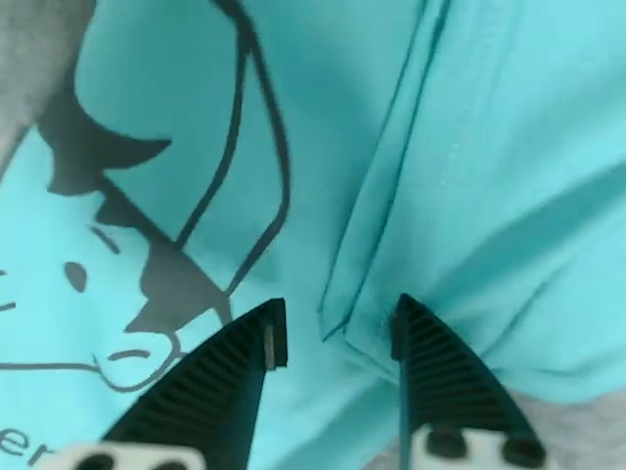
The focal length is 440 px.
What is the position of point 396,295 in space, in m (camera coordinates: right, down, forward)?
(0.028, 0.020, 0.137)

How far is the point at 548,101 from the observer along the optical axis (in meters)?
0.109

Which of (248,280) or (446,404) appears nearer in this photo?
(446,404)

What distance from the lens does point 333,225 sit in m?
0.132

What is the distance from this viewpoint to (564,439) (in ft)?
0.607

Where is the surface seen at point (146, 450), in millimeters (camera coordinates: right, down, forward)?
(-26, 36, 74)

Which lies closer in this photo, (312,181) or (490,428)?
(490,428)

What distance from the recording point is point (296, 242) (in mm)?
134

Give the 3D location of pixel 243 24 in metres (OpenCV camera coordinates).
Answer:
(-0.015, -0.051, 0.110)

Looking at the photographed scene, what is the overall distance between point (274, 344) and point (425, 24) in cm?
8.9

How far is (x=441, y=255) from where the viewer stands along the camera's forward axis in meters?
0.130

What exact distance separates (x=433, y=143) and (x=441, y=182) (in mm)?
11

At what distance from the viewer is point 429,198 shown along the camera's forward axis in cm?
12.2

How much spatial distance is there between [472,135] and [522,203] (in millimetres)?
25

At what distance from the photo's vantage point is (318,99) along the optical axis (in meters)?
0.116

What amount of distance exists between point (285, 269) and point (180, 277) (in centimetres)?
3.3

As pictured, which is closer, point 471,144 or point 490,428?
point 490,428

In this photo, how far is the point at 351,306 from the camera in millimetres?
141

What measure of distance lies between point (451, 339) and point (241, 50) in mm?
88

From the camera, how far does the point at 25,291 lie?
5.54 inches

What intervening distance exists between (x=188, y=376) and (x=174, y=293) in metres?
0.051
